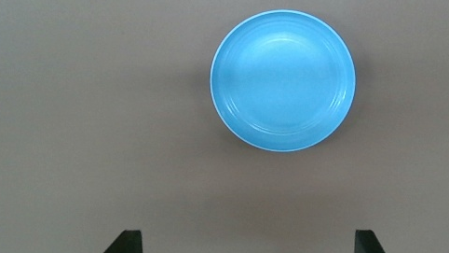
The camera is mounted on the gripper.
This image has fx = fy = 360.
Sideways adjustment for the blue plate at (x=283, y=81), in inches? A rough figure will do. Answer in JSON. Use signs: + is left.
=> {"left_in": -1}
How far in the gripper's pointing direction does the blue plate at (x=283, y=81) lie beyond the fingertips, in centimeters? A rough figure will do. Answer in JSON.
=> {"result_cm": 35}
